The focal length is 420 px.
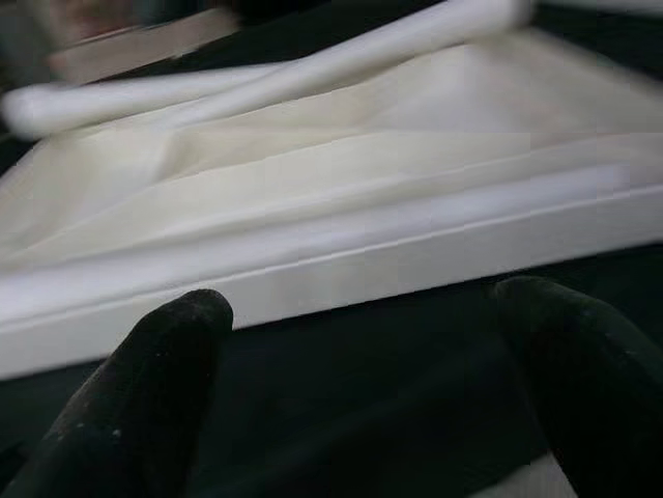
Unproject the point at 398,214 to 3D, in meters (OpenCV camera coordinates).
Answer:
(0.029, -0.017, 0.194)

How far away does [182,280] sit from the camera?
0.596ft

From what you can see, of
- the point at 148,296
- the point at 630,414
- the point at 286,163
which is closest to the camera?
the point at 630,414

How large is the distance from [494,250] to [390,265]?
0.049 meters

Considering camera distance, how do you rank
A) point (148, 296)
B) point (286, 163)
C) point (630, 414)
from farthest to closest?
point (286, 163) > point (148, 296) > point (630, 414)

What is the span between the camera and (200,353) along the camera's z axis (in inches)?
3.25

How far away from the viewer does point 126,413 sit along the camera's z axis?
59mm

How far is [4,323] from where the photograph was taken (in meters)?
0.186

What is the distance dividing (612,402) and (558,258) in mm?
153

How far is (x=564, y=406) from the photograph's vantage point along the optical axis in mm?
74

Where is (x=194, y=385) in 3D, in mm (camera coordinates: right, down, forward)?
(-26, 25, 78)

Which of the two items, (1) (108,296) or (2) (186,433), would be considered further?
(1) (108,296)

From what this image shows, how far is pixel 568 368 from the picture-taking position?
0.240 feet

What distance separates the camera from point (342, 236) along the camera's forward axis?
188 millimetres

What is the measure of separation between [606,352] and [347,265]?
12.8cm

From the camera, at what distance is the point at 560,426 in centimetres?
7.5

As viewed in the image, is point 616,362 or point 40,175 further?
point 40,175

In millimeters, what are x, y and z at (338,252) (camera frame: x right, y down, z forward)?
(2, 1, 185)

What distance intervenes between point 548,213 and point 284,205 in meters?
0.140

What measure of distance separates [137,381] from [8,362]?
18.2cm

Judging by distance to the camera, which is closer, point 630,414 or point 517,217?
point 630,414

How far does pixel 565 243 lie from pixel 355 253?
0.100m

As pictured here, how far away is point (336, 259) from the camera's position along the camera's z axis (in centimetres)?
18.5
